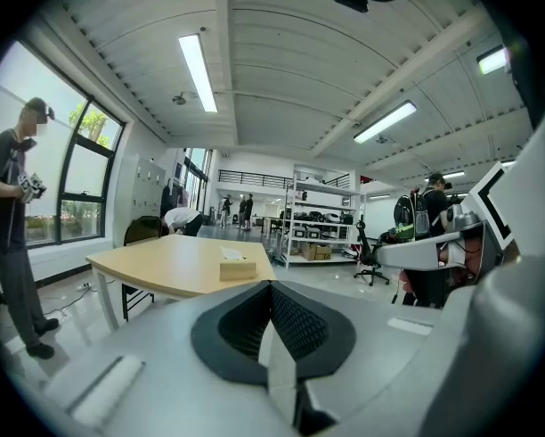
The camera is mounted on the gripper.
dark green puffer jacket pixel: No dark green puffer jacket in this image
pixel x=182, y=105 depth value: 1.6 meters
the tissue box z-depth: 0.5 meters
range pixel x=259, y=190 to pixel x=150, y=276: 4.8 meters
